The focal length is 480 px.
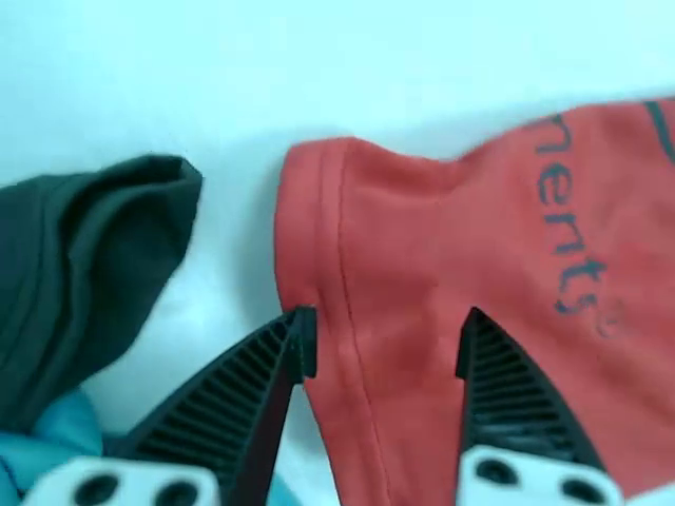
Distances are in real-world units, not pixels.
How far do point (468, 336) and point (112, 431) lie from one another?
6.18 inches

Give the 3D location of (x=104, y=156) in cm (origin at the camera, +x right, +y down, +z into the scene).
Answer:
(-7.6, -3.2, 15.6)

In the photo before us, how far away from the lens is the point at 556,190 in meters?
0.152

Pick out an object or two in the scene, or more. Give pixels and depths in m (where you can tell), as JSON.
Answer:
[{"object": "red shirt", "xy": [443, 274]}, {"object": "dark shirt", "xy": [85, 265], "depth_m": 0.142}]

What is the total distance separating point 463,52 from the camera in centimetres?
14.4

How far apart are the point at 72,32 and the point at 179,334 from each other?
105mm

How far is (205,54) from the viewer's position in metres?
0.145

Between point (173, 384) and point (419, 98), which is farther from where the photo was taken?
point (173, 384)

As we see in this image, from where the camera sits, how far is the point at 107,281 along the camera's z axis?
0.153 metres

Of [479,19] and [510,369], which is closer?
[510,369]

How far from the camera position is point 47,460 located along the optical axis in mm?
164

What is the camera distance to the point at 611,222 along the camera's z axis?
155 mm

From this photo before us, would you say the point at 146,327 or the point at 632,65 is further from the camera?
the point at 146,327

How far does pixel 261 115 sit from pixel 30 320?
0.100m

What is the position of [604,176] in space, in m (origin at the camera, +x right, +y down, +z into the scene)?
(0.086, -0.025, 0.153)

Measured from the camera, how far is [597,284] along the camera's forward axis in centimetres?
15.8

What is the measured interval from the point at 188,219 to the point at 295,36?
0.218 feet

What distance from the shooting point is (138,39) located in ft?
0.471
